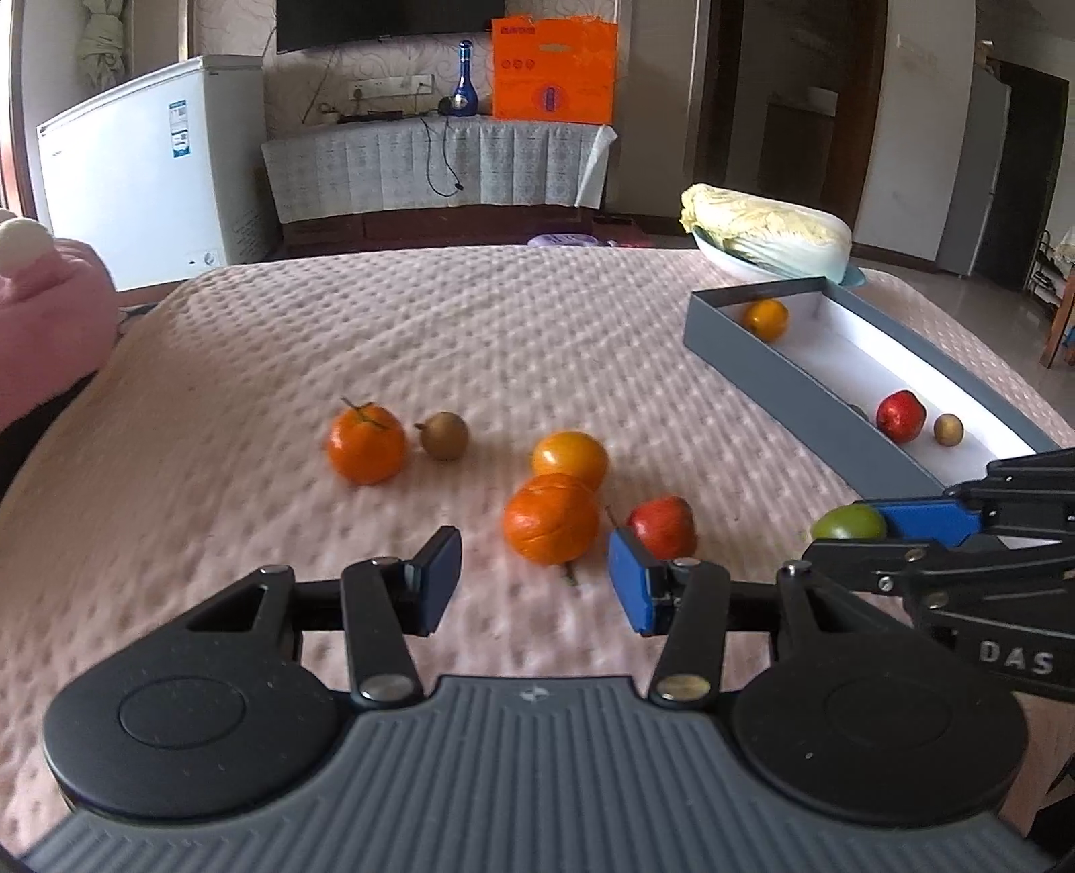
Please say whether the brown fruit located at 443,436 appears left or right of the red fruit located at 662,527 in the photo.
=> left
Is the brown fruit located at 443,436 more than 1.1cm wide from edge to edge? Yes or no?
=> yes
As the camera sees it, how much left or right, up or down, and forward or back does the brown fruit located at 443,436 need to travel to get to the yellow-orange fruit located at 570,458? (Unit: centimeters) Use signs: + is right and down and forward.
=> 6.1, 0.9, -1.9
